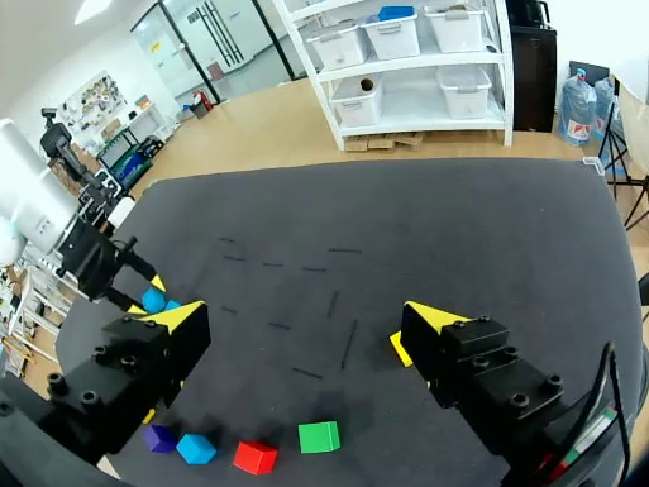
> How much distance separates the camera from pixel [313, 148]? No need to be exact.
About 1.94 meters.
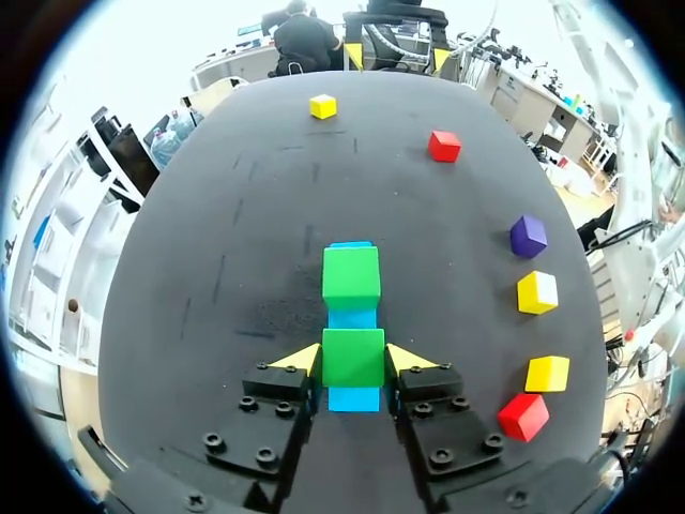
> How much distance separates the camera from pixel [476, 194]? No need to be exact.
About 0.23 meters.
